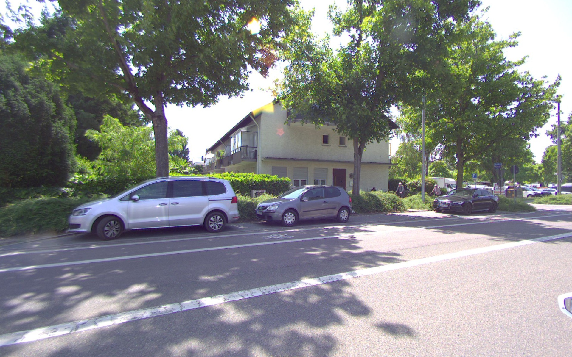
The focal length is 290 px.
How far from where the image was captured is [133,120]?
12.0 metres

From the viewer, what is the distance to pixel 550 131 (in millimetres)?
32303

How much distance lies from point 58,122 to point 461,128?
2245 centimetres

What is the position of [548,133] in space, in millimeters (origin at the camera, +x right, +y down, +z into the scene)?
(29430, -5092, 33174)

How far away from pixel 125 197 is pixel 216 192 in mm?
2533

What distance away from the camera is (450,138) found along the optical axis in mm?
22811

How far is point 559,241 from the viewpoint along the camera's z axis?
25.0 ft

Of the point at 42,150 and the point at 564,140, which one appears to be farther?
the point at 564,140

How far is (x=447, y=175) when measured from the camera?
177ft

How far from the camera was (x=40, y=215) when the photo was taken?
29.2 feet

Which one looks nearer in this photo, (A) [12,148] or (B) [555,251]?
(B) [555,251]

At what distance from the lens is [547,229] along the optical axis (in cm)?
938

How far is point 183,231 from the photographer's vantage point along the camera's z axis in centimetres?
909

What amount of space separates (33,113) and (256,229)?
10.3m

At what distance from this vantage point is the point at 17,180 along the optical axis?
39.7 feet

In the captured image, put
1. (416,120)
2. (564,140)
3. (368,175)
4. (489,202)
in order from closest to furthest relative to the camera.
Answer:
1. (489,202)
2. (416,120)
3. (368,175)
4. (564,140)

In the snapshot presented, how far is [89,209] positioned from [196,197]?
2758mm

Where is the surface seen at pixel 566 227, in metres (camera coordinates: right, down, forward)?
(9.48, 1.53, 9.98)

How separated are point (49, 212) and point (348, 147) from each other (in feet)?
67.8

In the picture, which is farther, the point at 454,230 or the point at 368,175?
the point at 368,175

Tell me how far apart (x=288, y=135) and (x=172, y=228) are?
14963 millimetres

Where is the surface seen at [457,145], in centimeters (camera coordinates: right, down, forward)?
(1234, -249, 2135)

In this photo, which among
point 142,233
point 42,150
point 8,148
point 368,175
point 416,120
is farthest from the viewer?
point 368,175
